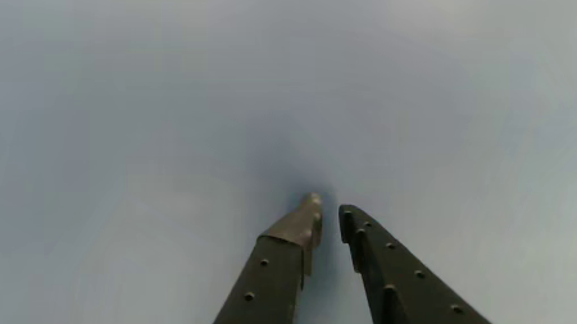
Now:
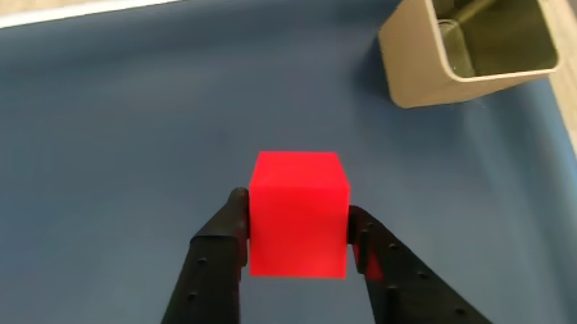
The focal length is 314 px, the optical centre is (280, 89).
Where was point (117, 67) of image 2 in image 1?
out of view
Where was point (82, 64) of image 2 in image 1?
out of view
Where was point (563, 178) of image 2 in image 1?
out of view
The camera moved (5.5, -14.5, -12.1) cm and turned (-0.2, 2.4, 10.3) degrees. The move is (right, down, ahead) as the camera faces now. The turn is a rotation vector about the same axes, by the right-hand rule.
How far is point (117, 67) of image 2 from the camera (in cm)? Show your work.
In image 1: out of view, so can't triangulate
Depth ~ 22.1 cm
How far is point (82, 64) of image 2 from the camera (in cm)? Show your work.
In image 1: out of view, so can't triangulate
Depth ~ 22.0 cm
